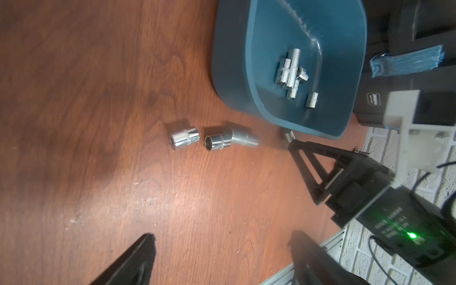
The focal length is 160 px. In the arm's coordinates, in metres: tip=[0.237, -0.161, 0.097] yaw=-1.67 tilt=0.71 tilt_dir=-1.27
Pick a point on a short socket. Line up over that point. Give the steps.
Short socket: at (182, 138)
Going straight down, the gripper lands at: (171, 182)
Gap right in the image: about 0.009 m
Gap up in the image: about 0.044 m
Image right, in the arm's axes = (cos(yaw), sin(yaw)) = (cos(-1.67), sin(-1.67)) = (-0.099, -0.995)
Image up, in the arm's axes = (-sin(yaw), cos(yaw)) = (0.995, -0.099)
Move = gap right * image right + gap up * image up = 0.009 * (-0.099, -0.995) + 0.044 * (0.995, -0.099) = (0.043, -0.013) m
Goal = tip + move = (0.237, -0.161) + (0.043, -0.013) = (0.280, -0.174) m
Length of the move = sqrt(0.043^2 + (-0.013)^2) = 0.045 m
Lined up to begin with (within 0.02 m)? 0.045 >= 0.02, so no
